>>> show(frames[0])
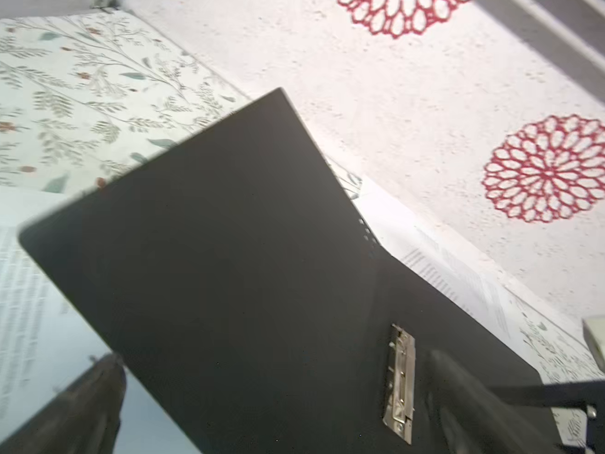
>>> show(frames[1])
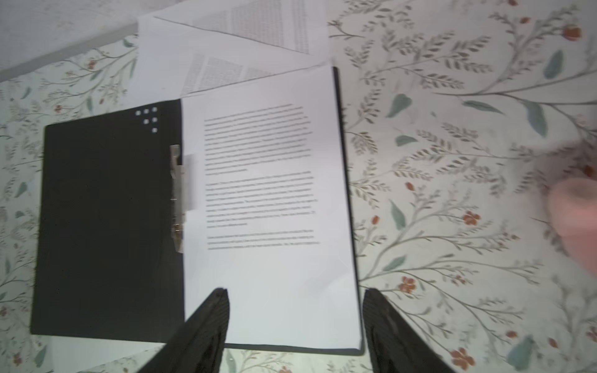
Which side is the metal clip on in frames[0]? Right.
